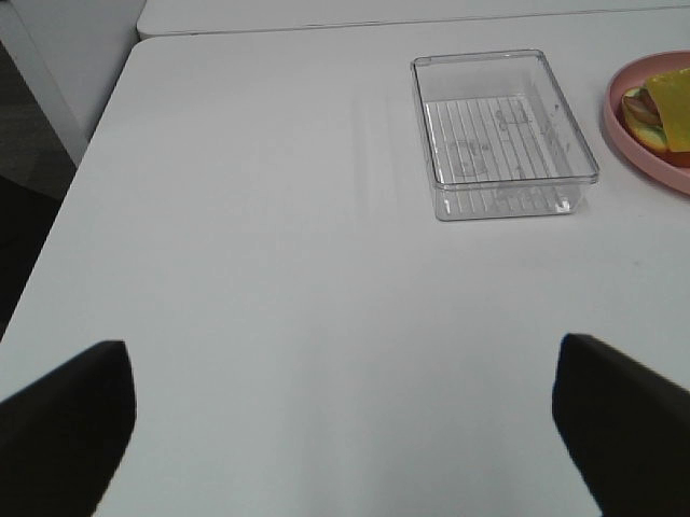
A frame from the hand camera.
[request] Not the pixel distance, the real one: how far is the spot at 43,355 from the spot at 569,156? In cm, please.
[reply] 46.2 centimetres
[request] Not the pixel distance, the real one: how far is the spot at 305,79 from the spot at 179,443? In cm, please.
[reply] 41.9 centimetres
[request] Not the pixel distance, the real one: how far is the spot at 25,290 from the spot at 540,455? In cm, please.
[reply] 41.1 centimetres
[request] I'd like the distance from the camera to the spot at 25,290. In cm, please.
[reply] 44.3 centimetres
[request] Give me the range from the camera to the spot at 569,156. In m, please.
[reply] 0.479 metres
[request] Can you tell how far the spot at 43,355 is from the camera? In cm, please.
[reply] 40.2 centimetres
